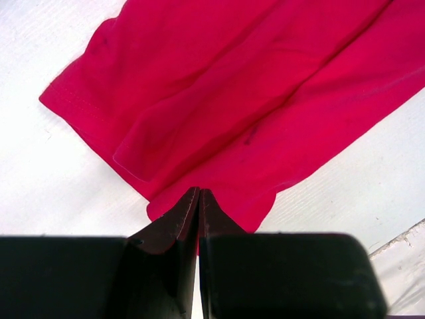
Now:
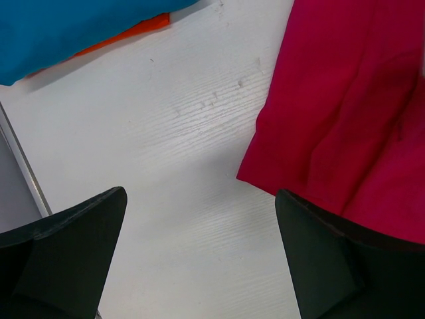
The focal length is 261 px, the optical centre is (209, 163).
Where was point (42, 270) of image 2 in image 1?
on the gripper
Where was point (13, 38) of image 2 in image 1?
out of view
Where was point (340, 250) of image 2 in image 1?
on the gripper
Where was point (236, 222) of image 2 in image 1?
hidden
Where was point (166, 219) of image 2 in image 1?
hidden
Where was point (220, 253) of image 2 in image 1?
hidden
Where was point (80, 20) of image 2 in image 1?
out of view
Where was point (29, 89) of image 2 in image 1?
out of view
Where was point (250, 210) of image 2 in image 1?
hidden
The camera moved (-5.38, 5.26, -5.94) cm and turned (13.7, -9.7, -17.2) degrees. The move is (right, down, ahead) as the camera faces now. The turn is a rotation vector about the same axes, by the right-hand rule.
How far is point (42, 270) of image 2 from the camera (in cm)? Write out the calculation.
Same point in image 1: it moves with the camera, so can't triangulate
Depth ≈ 7.8 cm
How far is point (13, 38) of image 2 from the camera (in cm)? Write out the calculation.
Same point in image 1: out of view, so can't triangulate
Depth ≈ 25.1 cm
